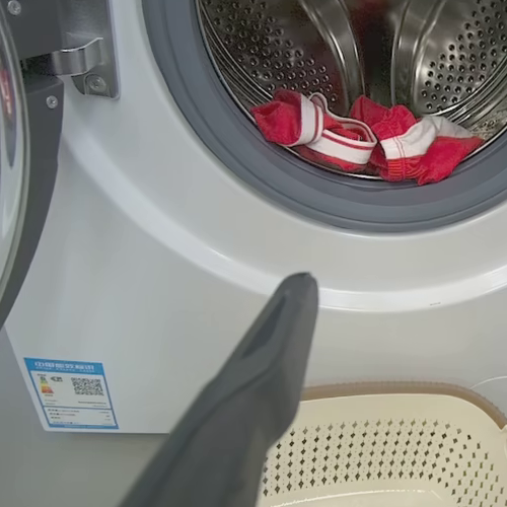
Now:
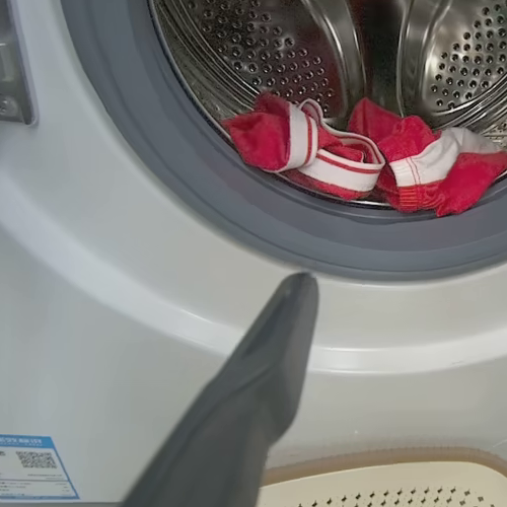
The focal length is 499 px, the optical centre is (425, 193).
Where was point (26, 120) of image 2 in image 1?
[112, 95]
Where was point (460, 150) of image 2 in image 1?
[438, 133]
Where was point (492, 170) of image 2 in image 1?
[464, 150]
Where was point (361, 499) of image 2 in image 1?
[357, 427]
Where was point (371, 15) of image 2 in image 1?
[368, 30]
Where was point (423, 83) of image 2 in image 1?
[414, 88]
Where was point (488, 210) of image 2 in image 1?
[458, 178]
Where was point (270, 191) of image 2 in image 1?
[285, 161]
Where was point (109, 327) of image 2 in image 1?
[159, 261]
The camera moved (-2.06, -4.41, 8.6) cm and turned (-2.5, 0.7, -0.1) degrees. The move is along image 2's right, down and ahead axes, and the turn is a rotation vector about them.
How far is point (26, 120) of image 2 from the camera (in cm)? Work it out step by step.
Match in image 1: (112, 95)
Lens distortion: too large to triangulate
Depth ≈ 22.9 cm
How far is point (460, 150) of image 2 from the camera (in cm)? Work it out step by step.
Match in image 1: (438, 133)
Lens distortion: small
Corrected for the turn = (438, 133) rotated by (2.5, -0.7, 0.1) degrees = (432, 111)
Disparity in y = 111 − 150 = -39 px
Pixels from centre = 111 − 193 = -82 px
Depth = (focal length × move down − pixels from centre × move ahead) / disparity = (499 × (-4.41) − (-82) × 8.6) / (-39) = (-2200.59 − (-705.2)) / (-39) = -1495.39 / (-39) = 38.3 cm
